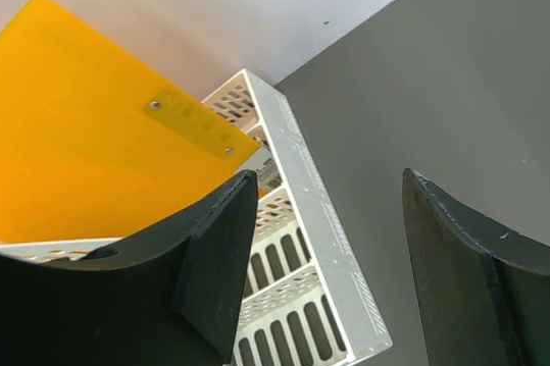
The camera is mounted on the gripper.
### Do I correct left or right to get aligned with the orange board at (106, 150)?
left

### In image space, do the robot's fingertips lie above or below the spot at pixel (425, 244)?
The robot's fingertips appear above the spot at pixel (425, 244) in the image.

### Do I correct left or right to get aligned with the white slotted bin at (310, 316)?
left

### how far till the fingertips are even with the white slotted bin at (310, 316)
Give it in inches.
About 1.5 inches.

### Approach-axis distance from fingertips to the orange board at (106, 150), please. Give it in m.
0.130 meters or so.

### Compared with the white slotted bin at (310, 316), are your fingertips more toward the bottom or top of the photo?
The fingertips are closer to the top edge than the white slotted bin at (310, 316).

